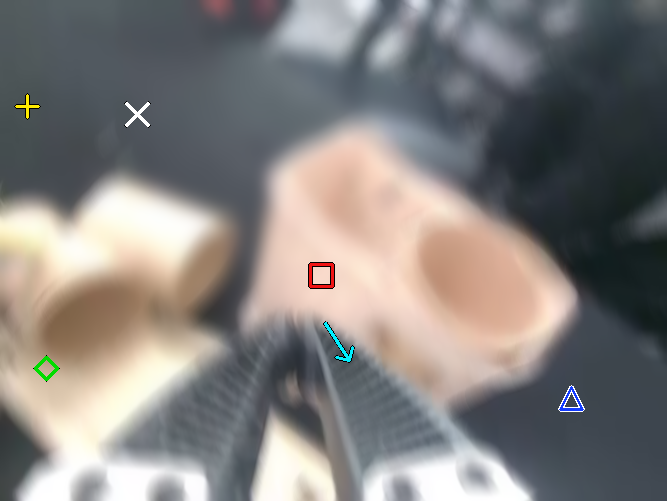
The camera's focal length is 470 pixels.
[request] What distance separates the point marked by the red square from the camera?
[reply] Maybe 27.0 cm.
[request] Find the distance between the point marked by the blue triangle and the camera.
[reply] Estimated at 39.1 cm.
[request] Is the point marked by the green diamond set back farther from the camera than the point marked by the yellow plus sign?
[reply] No.
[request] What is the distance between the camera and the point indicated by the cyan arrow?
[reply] 10.9 cm from the camera.
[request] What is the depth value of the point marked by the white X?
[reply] Its depth is about 43.9 cm.
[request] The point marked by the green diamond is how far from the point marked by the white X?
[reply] Looks like 24.6 cm.
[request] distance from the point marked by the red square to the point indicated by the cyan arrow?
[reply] Best guess: 16.2 cm.
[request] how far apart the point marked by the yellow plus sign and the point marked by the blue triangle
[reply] 51.9 cm
